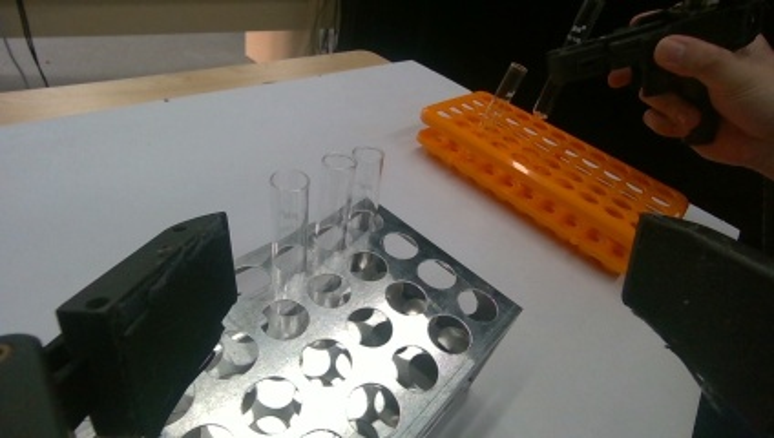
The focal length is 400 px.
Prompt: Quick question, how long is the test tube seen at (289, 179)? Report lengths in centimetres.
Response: 5.2 cm

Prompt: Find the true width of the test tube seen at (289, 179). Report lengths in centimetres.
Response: 1.3 cm

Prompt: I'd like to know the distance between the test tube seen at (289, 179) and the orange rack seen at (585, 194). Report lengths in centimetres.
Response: 27.5 cm

